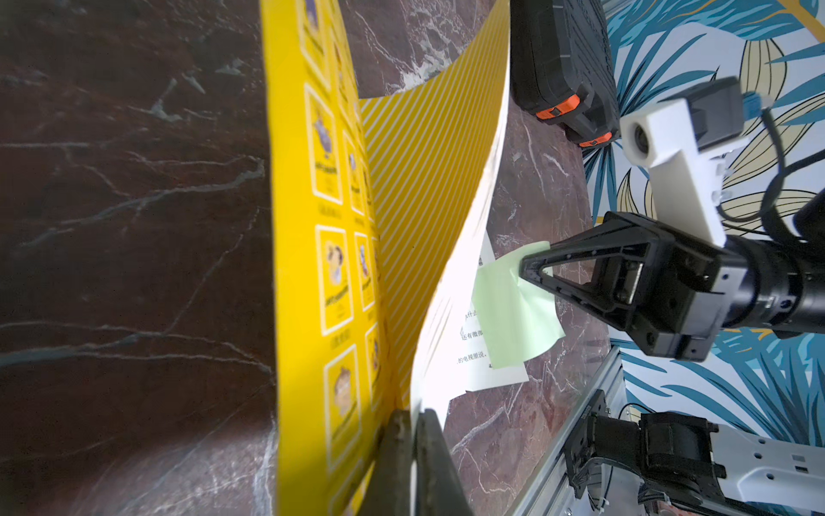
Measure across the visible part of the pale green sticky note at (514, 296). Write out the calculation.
Real span ~ 8.3 cm
Edge pixels: (507, 254), (525, 360)
Span in the image = sqrt((525 - 507)**2 + (360 - 254)**2) = 108 px
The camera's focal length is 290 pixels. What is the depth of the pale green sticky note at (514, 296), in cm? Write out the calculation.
Distance from the camera = focal length * real span / span in the image = 290 * 8.3 / 108 = 22.3 cm
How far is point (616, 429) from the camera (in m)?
0.428
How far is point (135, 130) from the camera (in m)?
0.125
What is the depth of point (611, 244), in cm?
19.2
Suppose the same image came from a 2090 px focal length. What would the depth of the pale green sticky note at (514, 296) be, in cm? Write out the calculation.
Distance from the camera = focal length * real span / span in the image = 2090 * 8.3 / 108 = 160.6 cm
